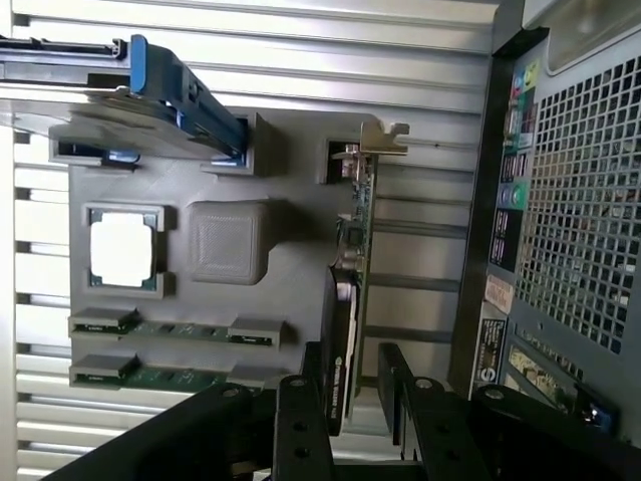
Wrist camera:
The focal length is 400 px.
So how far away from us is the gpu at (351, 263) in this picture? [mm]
About 213 mm

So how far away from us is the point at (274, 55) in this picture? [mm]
About 275 mm

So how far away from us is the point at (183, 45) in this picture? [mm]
About 276 mm

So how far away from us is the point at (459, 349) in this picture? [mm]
About 276 mm

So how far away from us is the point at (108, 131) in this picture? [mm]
About 183 mm

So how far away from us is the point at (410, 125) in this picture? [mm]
About 278 mm

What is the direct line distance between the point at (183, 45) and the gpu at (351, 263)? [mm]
About 197 mm

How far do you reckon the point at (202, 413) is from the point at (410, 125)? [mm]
About 241 mm

